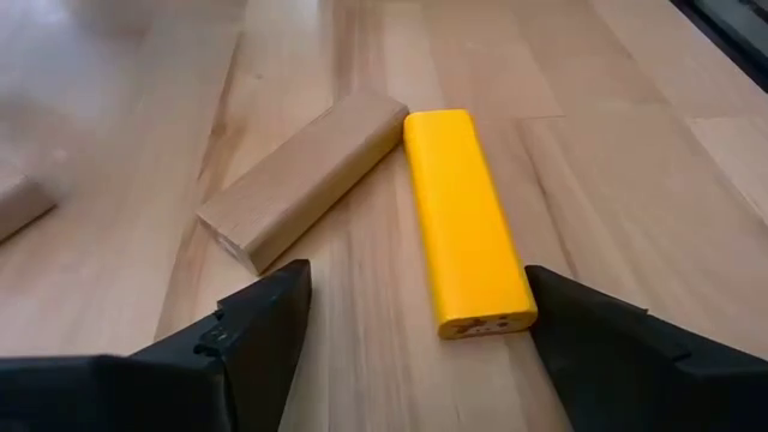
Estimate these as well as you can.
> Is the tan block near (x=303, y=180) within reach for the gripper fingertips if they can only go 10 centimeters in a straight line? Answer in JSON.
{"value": true}
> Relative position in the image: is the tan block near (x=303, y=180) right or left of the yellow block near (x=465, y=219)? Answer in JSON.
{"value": "left"}
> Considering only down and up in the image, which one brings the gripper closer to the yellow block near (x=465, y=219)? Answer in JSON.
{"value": "up"}
